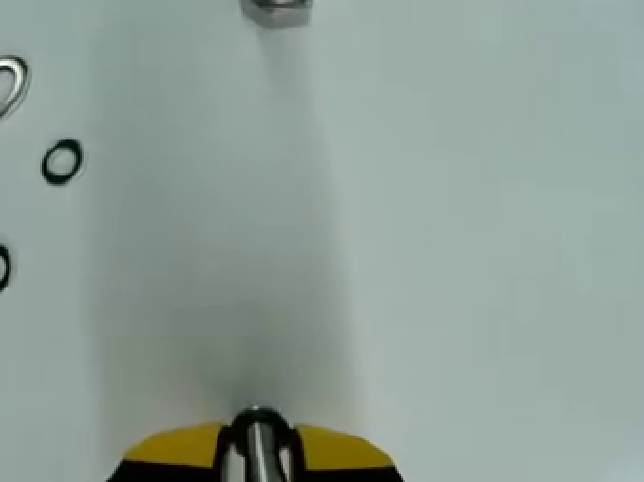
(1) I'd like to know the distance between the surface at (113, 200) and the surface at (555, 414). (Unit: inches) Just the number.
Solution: 7.9
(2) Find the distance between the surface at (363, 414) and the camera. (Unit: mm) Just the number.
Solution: 130
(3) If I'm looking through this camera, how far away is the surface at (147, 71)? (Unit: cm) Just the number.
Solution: 13.8
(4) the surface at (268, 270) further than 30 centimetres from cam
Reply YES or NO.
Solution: NO
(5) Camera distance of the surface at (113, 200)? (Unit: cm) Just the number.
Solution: 12.7
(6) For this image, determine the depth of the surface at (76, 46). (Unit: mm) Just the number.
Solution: 134
